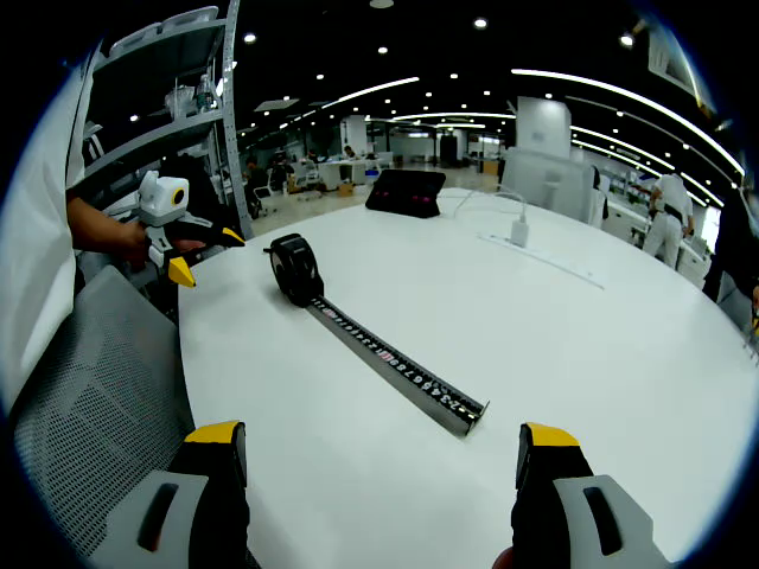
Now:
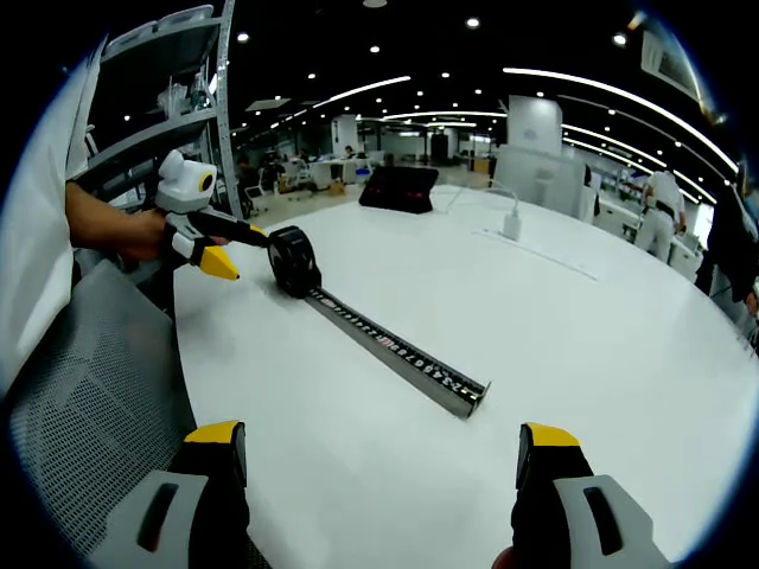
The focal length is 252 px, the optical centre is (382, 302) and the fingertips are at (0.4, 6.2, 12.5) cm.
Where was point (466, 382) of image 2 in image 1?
[464, 400]
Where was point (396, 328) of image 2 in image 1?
[397, 341]
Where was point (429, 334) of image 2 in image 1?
[430, 348]
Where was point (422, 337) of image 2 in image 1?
[423, 351]
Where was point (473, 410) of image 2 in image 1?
[470, 429]
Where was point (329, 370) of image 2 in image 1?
[328, 382]
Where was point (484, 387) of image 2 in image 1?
[482, 406]
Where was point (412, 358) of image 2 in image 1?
[411, 374]
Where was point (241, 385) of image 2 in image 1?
[241, 395]
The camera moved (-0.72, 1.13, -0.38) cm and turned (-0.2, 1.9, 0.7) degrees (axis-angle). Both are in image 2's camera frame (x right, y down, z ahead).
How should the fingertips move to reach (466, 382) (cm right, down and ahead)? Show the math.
In image 1: (464, 400)
Lens distortion: too large to triangulate
Depth by eye ~ 18.4 cm
Right of the camera ~ 6.6 cm
Down from the camera ~ 6.3 cm
From the fingertips = (right, down, depth) - fingertips = (6.6, 6.3, 18.4) - (0.4, 6.2, 12.5) = (6.2, 0.1, 5.9) cm
Would the fingertips close on that exact spot? no
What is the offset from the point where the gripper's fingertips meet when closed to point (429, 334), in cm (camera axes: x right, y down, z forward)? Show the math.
In image 1: (430, 348)
Lens distortion: small
Corrected for the turn = (430, 348) rotated by (0.2, -1.9, -0.7) degrees = (422, 346)
Disparity in y = 346 - 334 = 12 px
Pixels from centre = 346 - 302 = 44 px
Depth = (focal length * move down - pixels from centre * move ahead) / disparity = (252 * 1.13 - 44 * (-0.38)) / 12 = (284.76 - (-16.72)) / 12 = 301.48 / 12 = 25.1 cm
Right of the camera = (x - centre x) * depth / focal length = (429 - 382) * 25.1 / 252 = 4.7 cm
Down from the camera = (y - centre y) * depth / focal length = (334 - 302) * 25.1 / 252 = 3.2 cm
From the fingertips = (right, down, depth) - fingertips = (4.7, 3.2, 25.1) - (0.4, 6.2, 12.5) = (4.3, -3.0, 12.6) cm
Would the fingertips close on that exact spot? no
